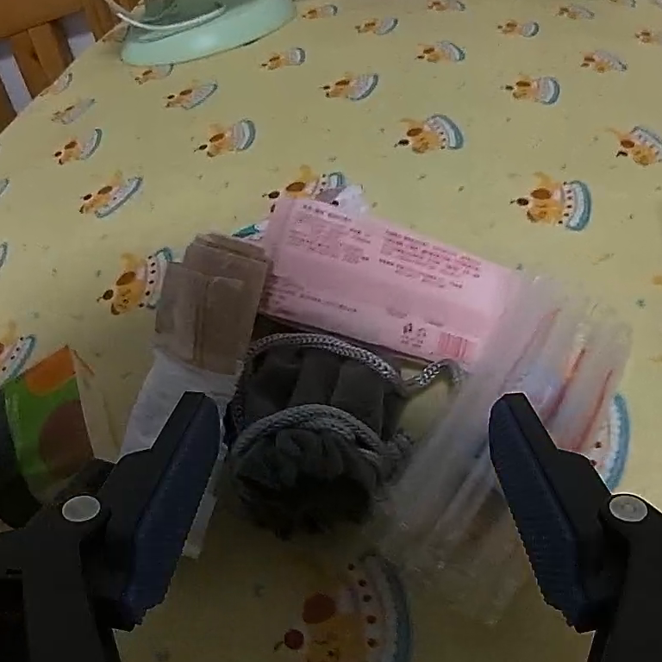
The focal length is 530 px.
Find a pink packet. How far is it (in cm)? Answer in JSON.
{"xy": [378, 283], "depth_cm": 15.6}
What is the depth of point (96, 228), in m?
0.253
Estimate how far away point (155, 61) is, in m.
0.415
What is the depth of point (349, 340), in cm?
15.0
